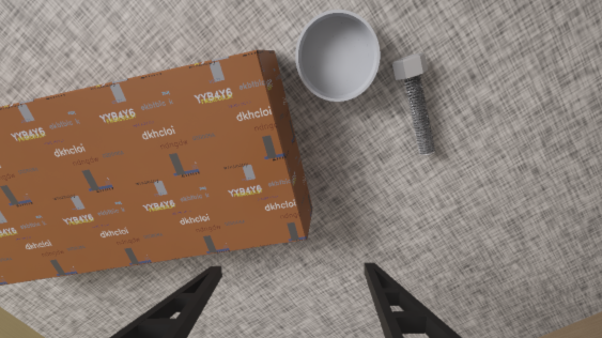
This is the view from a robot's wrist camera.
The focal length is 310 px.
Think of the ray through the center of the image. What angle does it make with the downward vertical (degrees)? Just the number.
21
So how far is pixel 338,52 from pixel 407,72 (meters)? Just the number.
0.040
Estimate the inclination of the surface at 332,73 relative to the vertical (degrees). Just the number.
90
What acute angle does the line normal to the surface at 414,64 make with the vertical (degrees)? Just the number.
1
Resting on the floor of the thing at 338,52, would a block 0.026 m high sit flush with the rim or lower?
No
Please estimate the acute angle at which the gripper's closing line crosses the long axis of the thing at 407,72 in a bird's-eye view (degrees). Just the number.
72
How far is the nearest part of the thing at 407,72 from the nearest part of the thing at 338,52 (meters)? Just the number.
0.008
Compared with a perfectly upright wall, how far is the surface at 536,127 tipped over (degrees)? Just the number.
90
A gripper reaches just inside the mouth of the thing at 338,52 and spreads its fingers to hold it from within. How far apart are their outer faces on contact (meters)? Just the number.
0.041
